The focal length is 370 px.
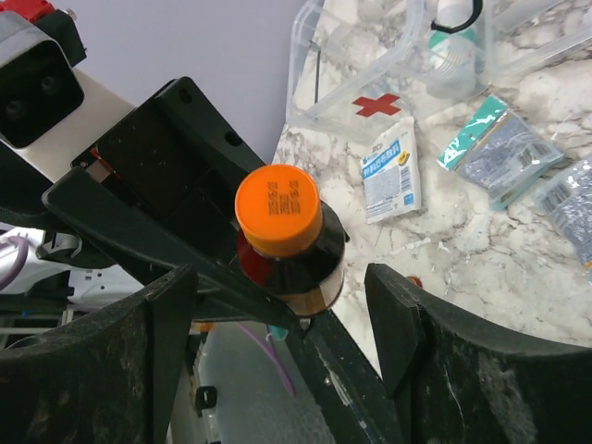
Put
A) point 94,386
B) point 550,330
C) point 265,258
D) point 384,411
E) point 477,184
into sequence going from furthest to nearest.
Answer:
point 384,411, point 477,184, point 550,330, point 265,258, point 94,386

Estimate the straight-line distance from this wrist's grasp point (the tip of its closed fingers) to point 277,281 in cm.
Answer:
0.9

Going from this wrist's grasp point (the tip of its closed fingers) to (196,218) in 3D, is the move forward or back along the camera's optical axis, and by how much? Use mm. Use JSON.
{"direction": "forward", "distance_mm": 63}

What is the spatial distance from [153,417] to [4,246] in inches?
14.98

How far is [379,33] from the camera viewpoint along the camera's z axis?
20.52 inches

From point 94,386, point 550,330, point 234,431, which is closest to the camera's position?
point 94,386

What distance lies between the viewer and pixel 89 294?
49.0 cm

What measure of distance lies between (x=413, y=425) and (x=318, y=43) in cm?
52.6

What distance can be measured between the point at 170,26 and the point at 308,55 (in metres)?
0.26

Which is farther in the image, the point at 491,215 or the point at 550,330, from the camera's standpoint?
the point at 491,215

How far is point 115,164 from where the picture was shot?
18.2 cm

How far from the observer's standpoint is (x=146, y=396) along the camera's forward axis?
0.10 metres

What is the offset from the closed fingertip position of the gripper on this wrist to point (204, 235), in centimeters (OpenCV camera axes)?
(-4.8, -1.1, 6.8)

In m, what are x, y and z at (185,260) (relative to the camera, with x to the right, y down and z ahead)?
(-0.051, 0.017, 0.166)

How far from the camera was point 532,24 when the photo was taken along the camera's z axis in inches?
12.86

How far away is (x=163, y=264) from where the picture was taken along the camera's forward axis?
164 millimetres

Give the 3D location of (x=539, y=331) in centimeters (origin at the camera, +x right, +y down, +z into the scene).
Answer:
(19.4, 8.6, 28.8)

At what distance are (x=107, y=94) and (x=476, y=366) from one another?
20.7 cm

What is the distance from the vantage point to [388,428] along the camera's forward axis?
41.1 cm

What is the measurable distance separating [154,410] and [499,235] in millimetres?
321

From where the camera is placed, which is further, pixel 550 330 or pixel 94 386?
pixel 550 330

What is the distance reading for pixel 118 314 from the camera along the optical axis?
3.58 inches

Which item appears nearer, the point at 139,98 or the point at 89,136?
the point at 89,136

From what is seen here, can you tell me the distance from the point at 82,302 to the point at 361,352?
1.253 ft

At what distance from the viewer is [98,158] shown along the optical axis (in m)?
0.18

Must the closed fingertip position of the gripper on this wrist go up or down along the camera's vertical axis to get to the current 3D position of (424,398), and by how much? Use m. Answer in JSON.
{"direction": "down", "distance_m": 0.024}

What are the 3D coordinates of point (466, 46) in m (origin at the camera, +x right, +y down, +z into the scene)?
(0.161, -0.169, 0.343)
